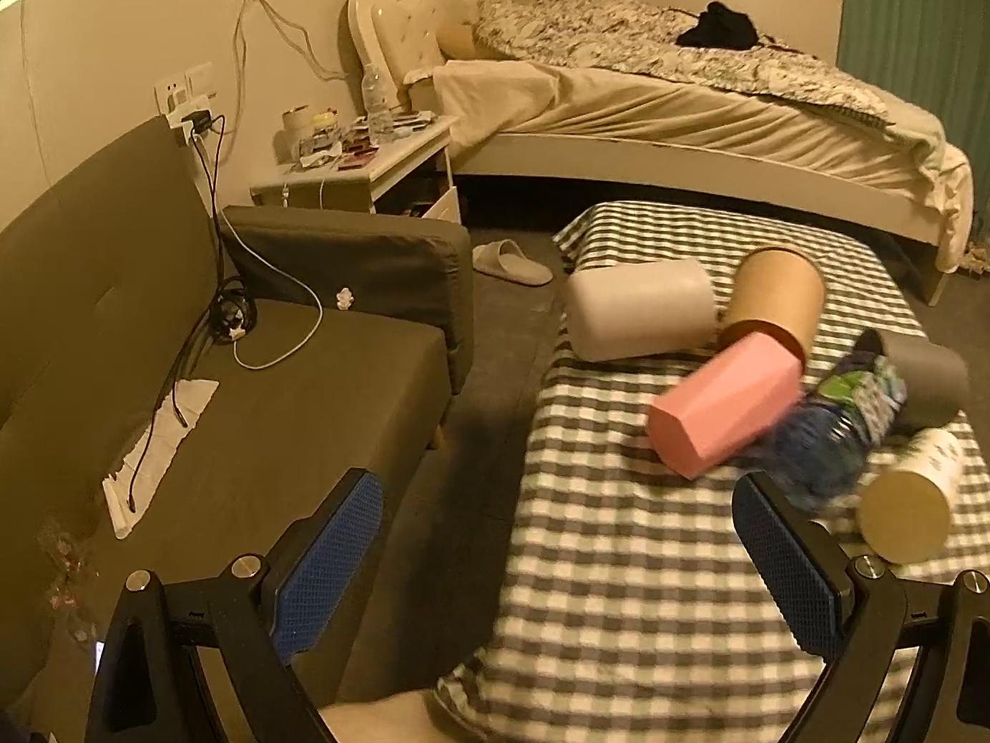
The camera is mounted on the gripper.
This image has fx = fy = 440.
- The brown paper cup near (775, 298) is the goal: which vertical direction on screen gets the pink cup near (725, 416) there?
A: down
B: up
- B
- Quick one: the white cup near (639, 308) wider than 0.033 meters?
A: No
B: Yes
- B
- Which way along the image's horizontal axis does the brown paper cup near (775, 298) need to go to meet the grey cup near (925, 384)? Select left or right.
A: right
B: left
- A
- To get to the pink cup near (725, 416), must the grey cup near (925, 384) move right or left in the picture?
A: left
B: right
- A
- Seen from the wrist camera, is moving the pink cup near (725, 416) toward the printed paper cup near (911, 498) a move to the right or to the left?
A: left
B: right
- B
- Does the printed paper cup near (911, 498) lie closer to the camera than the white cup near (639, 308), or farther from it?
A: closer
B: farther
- A
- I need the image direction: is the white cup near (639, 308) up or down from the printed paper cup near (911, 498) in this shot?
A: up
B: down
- A
